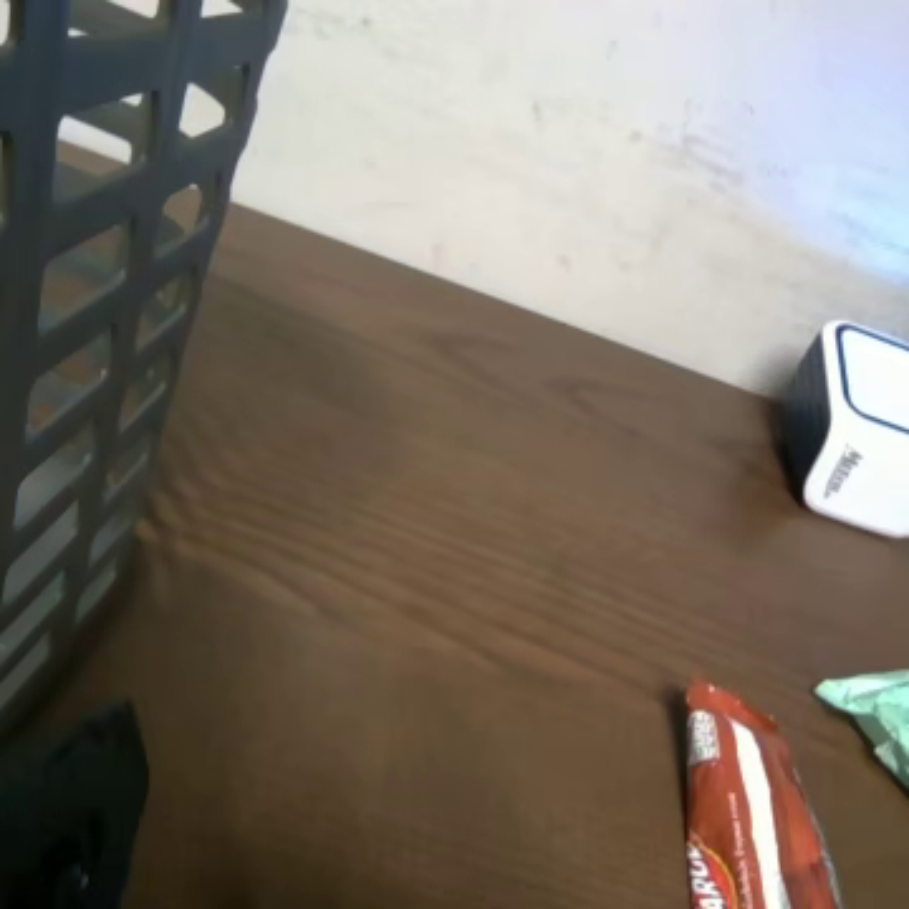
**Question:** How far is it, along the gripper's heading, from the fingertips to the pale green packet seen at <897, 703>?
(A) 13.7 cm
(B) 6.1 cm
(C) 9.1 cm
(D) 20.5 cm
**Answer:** D

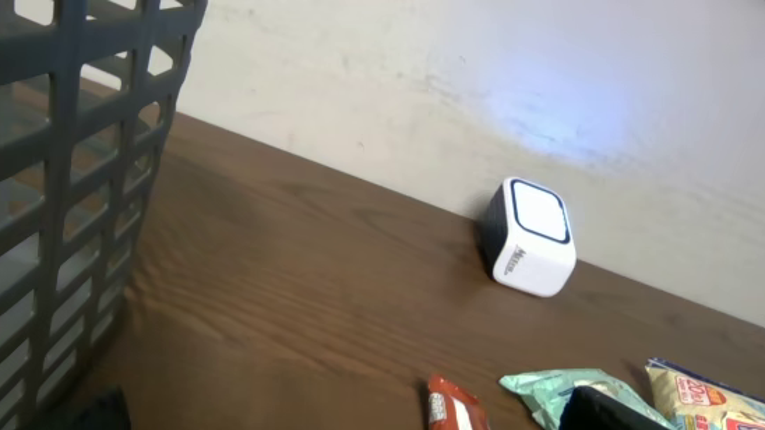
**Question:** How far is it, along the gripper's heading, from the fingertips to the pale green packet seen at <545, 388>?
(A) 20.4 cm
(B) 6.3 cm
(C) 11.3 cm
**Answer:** A

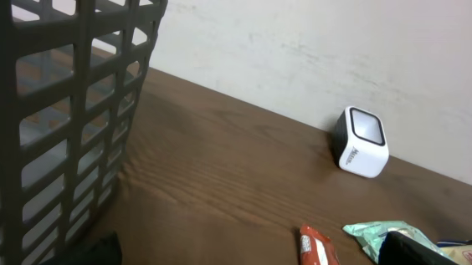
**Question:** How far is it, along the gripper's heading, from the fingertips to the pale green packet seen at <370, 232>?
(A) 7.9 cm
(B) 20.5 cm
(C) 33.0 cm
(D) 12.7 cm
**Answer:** B

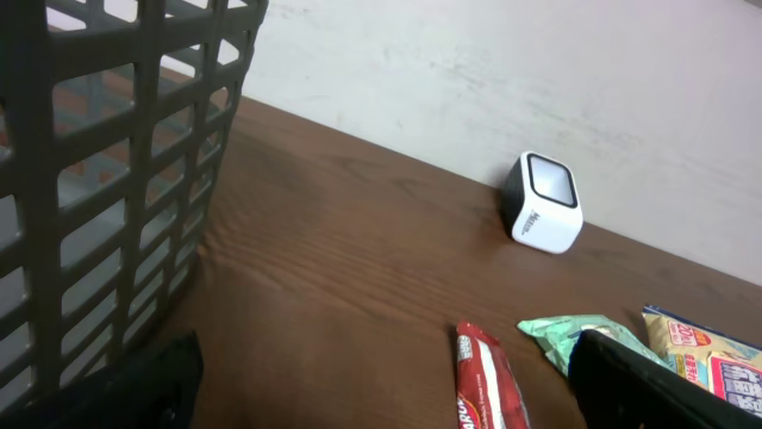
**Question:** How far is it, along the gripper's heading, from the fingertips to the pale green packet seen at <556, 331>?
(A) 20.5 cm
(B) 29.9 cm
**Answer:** A

